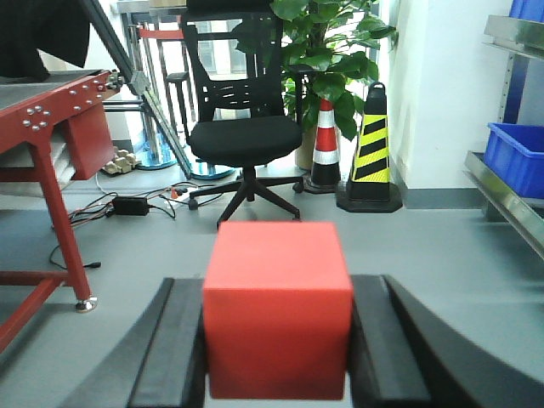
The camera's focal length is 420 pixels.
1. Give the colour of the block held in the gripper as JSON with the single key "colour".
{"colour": "red"}
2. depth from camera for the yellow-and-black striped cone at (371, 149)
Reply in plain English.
The camera is 2.07 metres from the yellow-and-black striped cone at (371, 149).
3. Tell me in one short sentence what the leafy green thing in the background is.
It is a potted plant with large green leaves.
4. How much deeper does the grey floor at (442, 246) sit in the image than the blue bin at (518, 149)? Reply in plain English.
It's 0.40 metres farther away.
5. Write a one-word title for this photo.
Workshop
